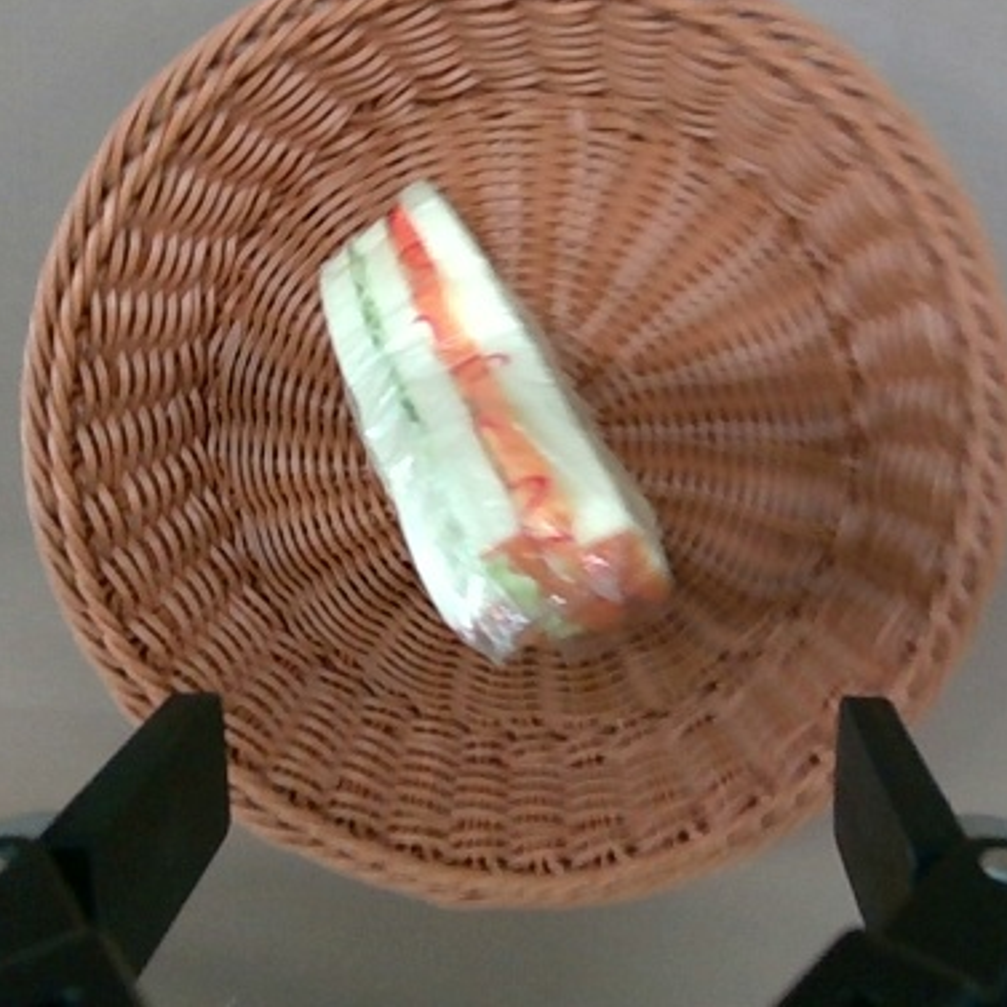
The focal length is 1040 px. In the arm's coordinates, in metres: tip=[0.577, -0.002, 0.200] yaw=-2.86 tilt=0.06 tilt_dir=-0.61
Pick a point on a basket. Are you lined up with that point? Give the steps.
Basket: at (743, 247)
Where the gripper would land: (571, 576)
Gap right in the picture ≈ 0.049 m
Gap up in the picture ≈ 0.073 m
Picture right, in the arm's axes = (cos(yaw), sin(yaw)) = (cos(-2.86), sin(-2.86)) = (-0.961, -0.278)
Picture up, in the arm's axes = (-sin(yaw), cos(yaw)) = (0.278, -0.961)
Move = gap right · picture right + gap up · picture up = 0.049 · (-0.961, -0.278) + 0.073 · (0.278, -0.961) = (-0.027, -0.084) m
Target = tip + move = (0.577, -0.002) + (-0.027, -0.084) = (0.550, -0.086) m
Length of the move = √((-0.027)² + (-0.084)²) = 0.088 m
Lined up (within 0.02 m)? 0.088 ≥ 0.02, so no
